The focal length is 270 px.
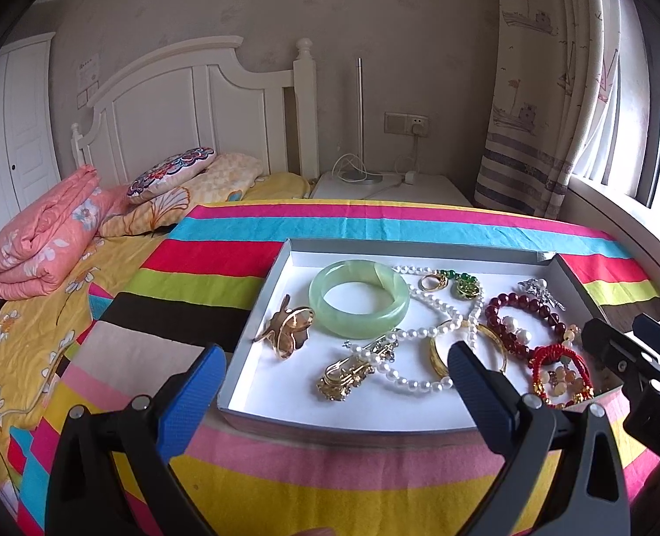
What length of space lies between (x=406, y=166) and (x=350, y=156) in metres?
0.24

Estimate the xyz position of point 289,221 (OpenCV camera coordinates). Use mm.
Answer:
(-54, -61, 349)

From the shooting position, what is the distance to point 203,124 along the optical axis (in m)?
0.94

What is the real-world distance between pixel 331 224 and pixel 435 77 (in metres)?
0.89

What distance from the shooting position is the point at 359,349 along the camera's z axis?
165mm

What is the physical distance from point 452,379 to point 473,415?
2.2 cm

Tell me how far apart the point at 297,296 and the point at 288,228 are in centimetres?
13.1

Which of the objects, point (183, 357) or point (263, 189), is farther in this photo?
point (263, 189)

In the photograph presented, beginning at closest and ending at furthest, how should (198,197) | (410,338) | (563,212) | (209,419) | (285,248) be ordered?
1. (209,419)
2. (410,338)
3. (285,248)
4. (563,212)
5. (198,197)

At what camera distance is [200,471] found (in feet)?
0.35

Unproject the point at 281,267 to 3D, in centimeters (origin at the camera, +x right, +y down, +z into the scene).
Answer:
(-4.1, -0.1, 22.8)

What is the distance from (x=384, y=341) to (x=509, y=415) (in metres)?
0.12

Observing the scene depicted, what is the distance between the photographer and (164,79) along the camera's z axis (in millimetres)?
800

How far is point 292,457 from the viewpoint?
0.12 m

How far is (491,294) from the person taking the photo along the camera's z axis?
0.705ft

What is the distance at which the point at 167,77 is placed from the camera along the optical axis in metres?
0.80

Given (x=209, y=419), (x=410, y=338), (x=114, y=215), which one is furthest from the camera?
(x=114, y=215)

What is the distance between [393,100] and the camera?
2.823 feet

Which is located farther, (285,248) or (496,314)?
(285,248)

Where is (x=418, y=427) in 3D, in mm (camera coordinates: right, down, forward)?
(50, 92, 129)

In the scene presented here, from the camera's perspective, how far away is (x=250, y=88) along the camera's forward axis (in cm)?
84.4

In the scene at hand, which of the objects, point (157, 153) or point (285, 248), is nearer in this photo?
point (285, 248)

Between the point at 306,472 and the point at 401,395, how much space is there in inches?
2.88
